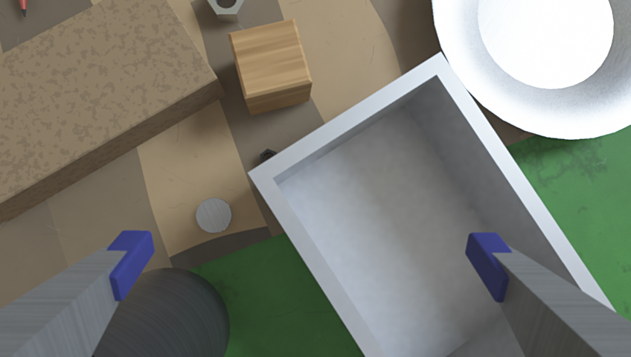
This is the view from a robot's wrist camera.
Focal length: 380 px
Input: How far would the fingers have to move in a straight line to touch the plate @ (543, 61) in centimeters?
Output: 21.1
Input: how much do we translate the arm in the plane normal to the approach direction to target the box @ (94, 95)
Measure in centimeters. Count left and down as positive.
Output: (10.8, -2.2)
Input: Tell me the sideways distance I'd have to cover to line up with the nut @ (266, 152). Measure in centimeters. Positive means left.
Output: 2.6
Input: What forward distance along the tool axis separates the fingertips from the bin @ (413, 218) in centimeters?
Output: 10.1
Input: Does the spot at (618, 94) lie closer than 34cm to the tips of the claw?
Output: Yes.
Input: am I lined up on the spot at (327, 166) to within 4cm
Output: Yes.
